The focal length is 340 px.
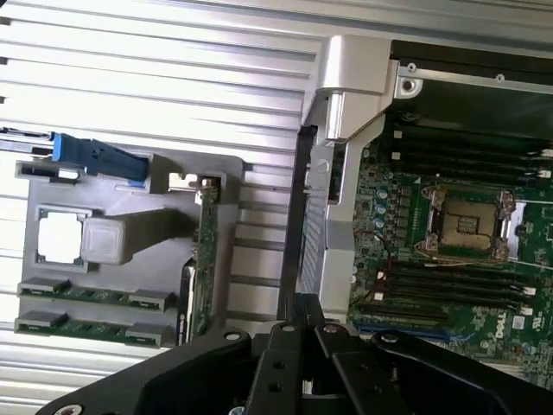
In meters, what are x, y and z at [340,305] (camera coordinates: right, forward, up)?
(0.036, 0.191, -0.053)

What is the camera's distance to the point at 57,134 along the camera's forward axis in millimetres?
190

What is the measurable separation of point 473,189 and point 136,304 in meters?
0.355

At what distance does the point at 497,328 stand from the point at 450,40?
29.9 centimetres

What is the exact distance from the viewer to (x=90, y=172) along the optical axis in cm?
22.4

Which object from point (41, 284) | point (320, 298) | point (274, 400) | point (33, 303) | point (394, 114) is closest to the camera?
point (274, 400)

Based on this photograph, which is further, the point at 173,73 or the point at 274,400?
the point at 173,73

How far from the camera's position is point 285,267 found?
347mm

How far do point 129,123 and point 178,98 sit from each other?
58 mm

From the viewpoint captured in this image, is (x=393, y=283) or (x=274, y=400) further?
(x=393, y=283)

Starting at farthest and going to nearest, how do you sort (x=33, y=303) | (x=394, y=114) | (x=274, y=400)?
(x=33, y=303) → (x=394, y=114) → (x=274, y=400)

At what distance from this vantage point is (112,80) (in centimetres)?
35.4

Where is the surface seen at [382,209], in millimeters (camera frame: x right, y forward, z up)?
(104, 334, 2)

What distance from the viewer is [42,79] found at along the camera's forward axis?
0.354 meters

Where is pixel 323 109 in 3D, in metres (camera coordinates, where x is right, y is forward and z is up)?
(0.033, 0.237, 0.071)

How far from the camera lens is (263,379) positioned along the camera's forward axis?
3.14 inches

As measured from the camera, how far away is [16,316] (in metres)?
0.361

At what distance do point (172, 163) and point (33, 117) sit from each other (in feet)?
0.520

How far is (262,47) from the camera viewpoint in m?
0.351

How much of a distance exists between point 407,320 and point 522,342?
0.401ft

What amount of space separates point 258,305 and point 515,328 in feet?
0.870

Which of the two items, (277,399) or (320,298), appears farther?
(320,298)

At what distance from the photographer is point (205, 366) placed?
0.093 m
